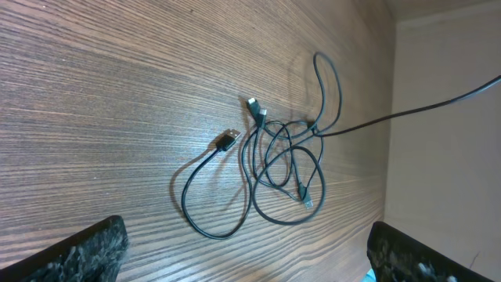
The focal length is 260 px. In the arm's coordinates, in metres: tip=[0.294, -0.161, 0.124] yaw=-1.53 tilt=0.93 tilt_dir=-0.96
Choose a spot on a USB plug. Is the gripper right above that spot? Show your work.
USB plug: pixel (227, 141)
Spot straight below the gripper: (109, 184)
Gap right in the image ≈ 0.120 m
Gap up in the image ≈ 0.032 m
Image right, in the arm's axes = (cos(yaw), sin(yaw)) = (cos(-1.53), sin(-1.53)) = (0.041, -0.999)
Image up, in the arm's axes = (-sin(yaw), cos(yaw)) = (0.999, 0.041)
Move = gap right × image right + gap up × image up = 0.120 × (0.041, -0.999) + 0.032 × (0.999, 0.041) = (0.037, -0.119) m
New position = tip + move = (0.294, -0.161) + (0.037, -0.119) = (0.331, -0.280) m
Distance to move = √(0.037² + (-0.119)²) = 0.125 m
Lined up (within 0.02 m)? 0.125 ≥ 0.02, so no
